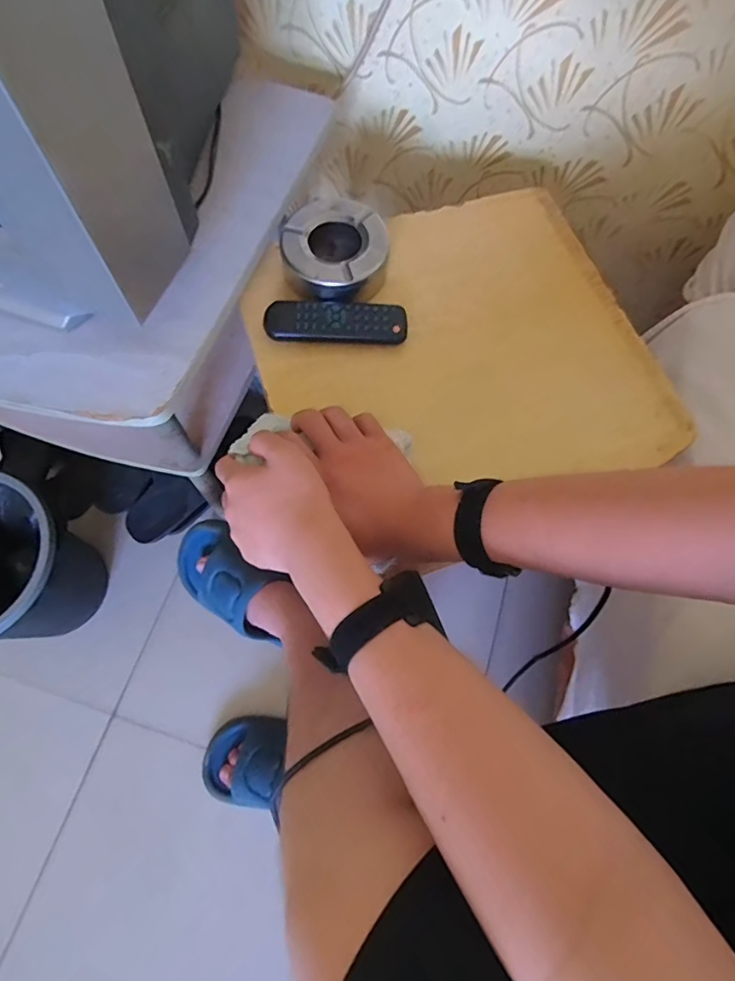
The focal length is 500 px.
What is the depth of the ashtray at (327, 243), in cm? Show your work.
Edges: (279, 249), (390, 249)
True size parallel to the image plane ≈ 11.7 cm
Size in pixels = 390 - 279 = 111 px
Depth = focal length * true size / size in pixels = 500 * 11.7 / 111 = 52.7 cm
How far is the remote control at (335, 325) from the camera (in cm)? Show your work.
Edges: (263, 320), (407, 325)
True size parallel to the image plane ≈ 14.5 cm
Size in pixels = sqrt((407 - 263)^2 + (325 - 320)^2) = 144 px
Depth = focal length * true size / size in pixels = 500 * 14.5 / 144 = 50.3 cm
